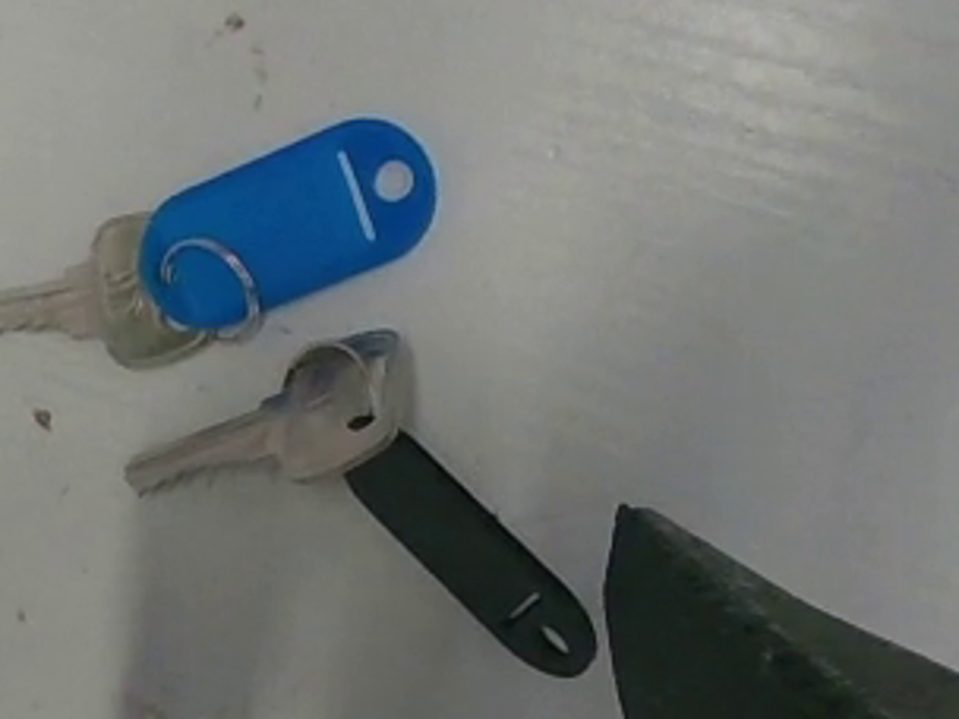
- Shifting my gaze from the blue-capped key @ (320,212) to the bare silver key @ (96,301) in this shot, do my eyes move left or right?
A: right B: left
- B
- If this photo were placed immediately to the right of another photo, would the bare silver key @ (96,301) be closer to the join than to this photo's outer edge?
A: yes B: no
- A
